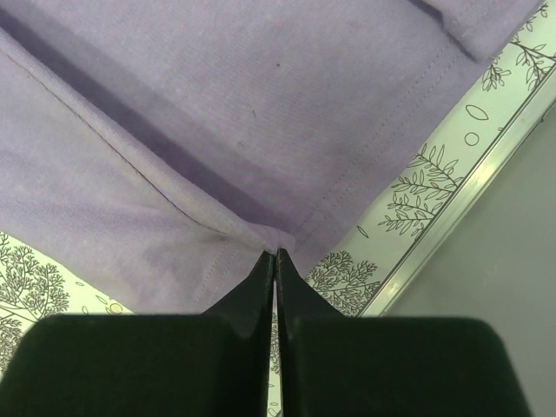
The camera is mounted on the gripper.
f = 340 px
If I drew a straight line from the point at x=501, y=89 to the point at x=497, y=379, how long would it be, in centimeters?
15.2 cm
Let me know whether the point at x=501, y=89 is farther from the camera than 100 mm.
Yes
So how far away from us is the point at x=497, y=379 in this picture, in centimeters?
3.0 cm
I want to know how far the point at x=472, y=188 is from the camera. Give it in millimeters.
159 mm
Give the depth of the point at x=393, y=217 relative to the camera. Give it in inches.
6.5 in
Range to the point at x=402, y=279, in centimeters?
17.8 cm
